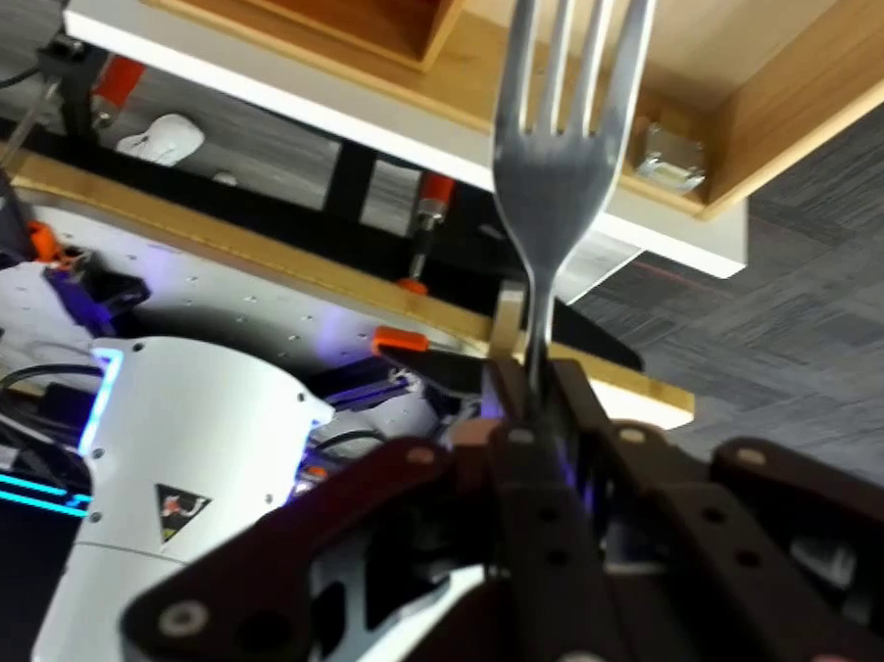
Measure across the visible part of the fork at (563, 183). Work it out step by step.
Real span ≈ 2.6 cm
Edges: (493, 170), (612, 192)
Apparent span = √((612 − 493)² + (192 − 170)²) = 121 px
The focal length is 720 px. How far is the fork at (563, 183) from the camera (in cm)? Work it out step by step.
Depth = focal length × real span ÷ apparent span = 720 × 2.6 ÷ 121 = 15.5 cm
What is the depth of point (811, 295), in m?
1.930
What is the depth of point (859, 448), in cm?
273.9
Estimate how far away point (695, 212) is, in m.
0.475
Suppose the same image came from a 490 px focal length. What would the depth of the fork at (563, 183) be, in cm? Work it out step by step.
Depth = focal length × real span ÷ apparent span = 490 × 2.6 ÷ 121 = 10.5 cm
